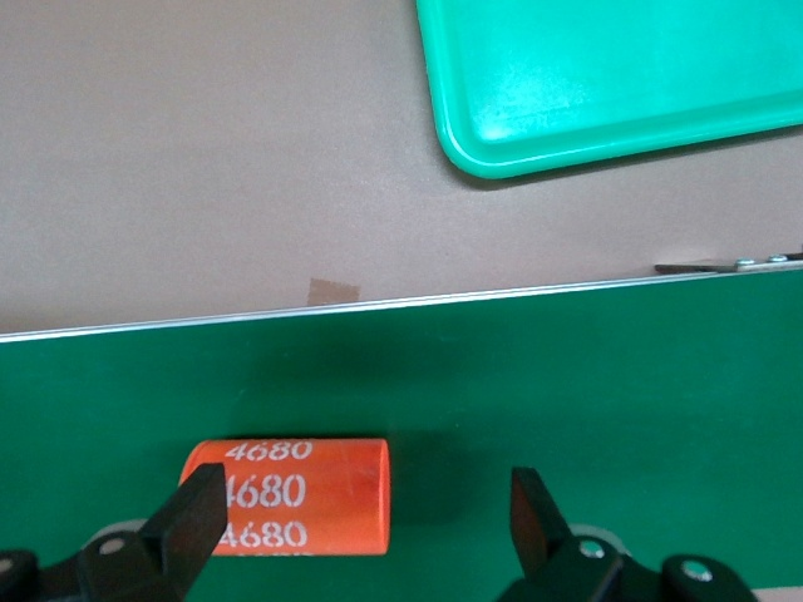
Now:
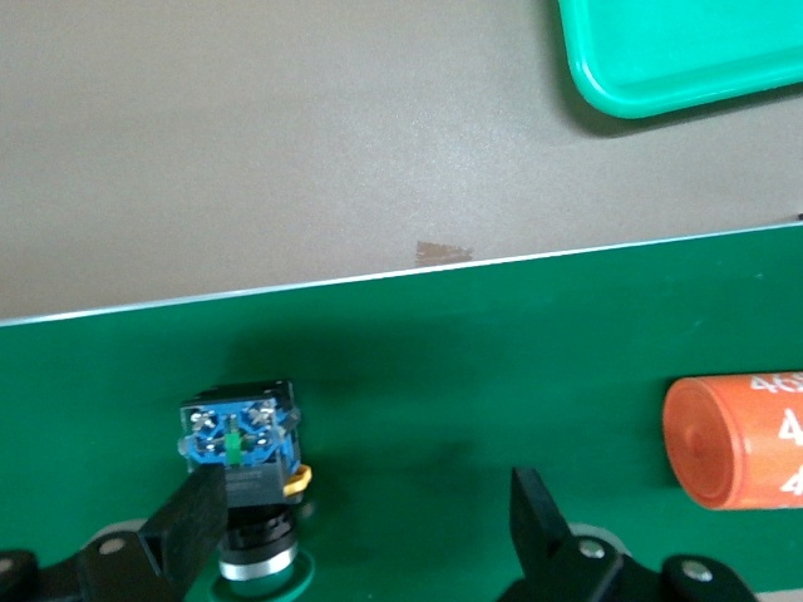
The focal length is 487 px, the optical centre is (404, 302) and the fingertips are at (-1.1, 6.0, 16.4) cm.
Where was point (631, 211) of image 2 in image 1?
[503, 257]
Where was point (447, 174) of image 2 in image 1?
[337, 219]
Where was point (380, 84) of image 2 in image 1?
[279, 137]
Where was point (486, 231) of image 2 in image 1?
[372, 270]
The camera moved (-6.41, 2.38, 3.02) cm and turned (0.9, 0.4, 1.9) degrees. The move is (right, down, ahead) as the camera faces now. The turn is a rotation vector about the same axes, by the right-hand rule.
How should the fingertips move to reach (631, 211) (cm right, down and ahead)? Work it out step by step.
In image 1: (503, 257)
Lens distortion: small
With the camera's turn undone = (503, 257) rotated by (-0.9, -0.4, -1.9) degrees = (498, 262)
Disparity in x = 498 - 631 = -133 px
Pixels from centre = 498 - 404 = 94 px
Depth = (focal length · move right - pixels from centre · move ahead) / disparity = (487 · (-6.41) - 94 · 3.02) / (-133) = (-3121.67 - 283.88) / (-133) = -3405.55 / (-133) = 25.6 cm
Right of the camera = (x - centre x) · depth / focal length = (631 - 404) · 25.6 / 487 = 11.9 cm
Down from the camera = (y - centre y) · depth / focal length = (211 - 302) · 25.6 / 487 = -4.8 cm
From the fingertips = (right, down, depth) - fingertips = (11.9, -4.8, 25.6) - (-1.1, 6.0, 16.4) = (13.0, -10.8, 9.2) cm
If I closed now, would that point be between the fingertips? no
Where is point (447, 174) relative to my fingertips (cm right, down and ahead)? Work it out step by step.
In image 1: (337, 219)
Lens distortion: small
With the camera's turn undone = (337, 219) rotated by (-0.9, -0.4, -1.9) degrees = (331, 229)
Disparity in x = 331 - 447 = -116 px
Pixels from centre = 331 - 404 = -73 px
Depth = (focal length · move right - pixels from centre · move ahead) / disparity = (487 · (-6.41) - (-73) · 3.02) / (-116) = (-3121.67 - (-220.46)) / (-116) = -2901.21 / (-116) = 25.0 cm
Right of the camera = (x - centre x) · depth / focal length = (447 - 404) · 25.0 / 487 = 2.2 cm
Down from the camera = (y - centre y) · depth / focal length = (174 - 302) · 25.0 / 487 = -6.6 cm
From the fingertips = (right, down, depth) - fingertips = (2.2, -6.6, 25.0) - (-1.1, 6.0, 16.4) = (3.3, -12.6, 8.6) cm
If I closed now, would that point be between the fingertips? no
